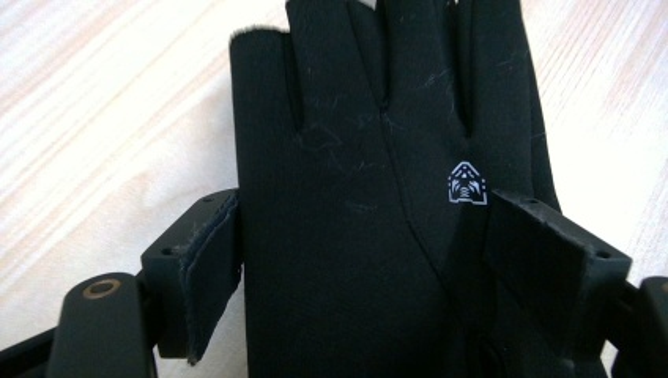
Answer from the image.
How wide must the gripper open to fit around the small white emblem? In centimeters, please. Leave out the unit.

1.1

Estimate the distance between the camera and the small white emblem. In centimeters, please. Leave out the unit.

9.8

The glove is how far from the camera? In centimeters, please. Leave out the unit.

10.2

